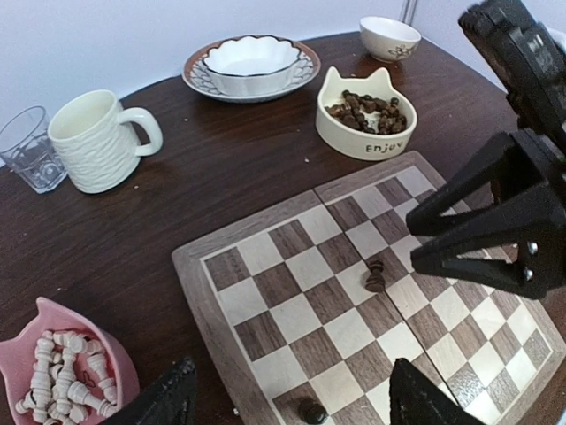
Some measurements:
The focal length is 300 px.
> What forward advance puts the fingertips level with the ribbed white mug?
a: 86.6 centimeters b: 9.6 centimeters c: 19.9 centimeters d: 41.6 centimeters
c
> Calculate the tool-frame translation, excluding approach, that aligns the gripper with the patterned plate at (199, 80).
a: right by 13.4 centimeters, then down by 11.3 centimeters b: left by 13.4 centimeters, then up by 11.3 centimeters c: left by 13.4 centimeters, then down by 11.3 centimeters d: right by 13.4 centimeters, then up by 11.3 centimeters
b
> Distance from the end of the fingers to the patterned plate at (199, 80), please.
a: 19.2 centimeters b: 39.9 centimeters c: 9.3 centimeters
b
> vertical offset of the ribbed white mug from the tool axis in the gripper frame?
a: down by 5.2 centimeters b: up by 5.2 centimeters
b
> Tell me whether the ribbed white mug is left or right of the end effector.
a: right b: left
b
